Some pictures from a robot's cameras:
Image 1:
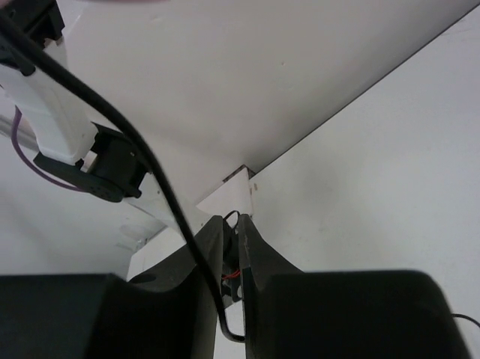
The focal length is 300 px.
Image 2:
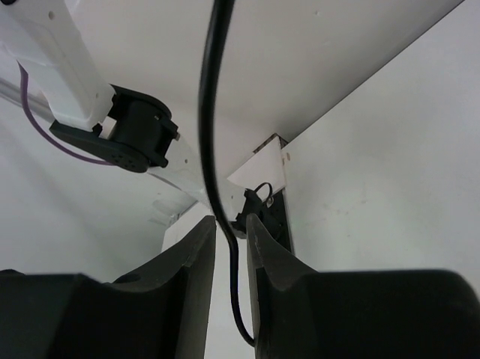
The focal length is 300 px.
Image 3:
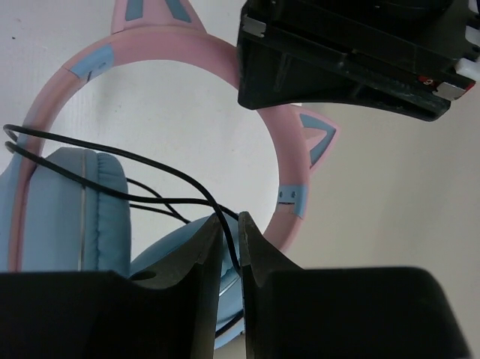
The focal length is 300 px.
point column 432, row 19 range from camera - 106 mm.
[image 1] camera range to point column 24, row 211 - 995 mm.
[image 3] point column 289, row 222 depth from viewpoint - 202 mm.
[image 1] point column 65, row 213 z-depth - 1021 mm.
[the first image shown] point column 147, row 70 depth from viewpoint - 693 mm.
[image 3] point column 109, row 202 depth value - 130 mm.
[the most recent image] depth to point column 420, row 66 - 112 mm.
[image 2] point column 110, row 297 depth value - 42 mm.
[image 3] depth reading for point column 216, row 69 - 186 mm.
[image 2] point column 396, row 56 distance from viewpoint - 614 mm.
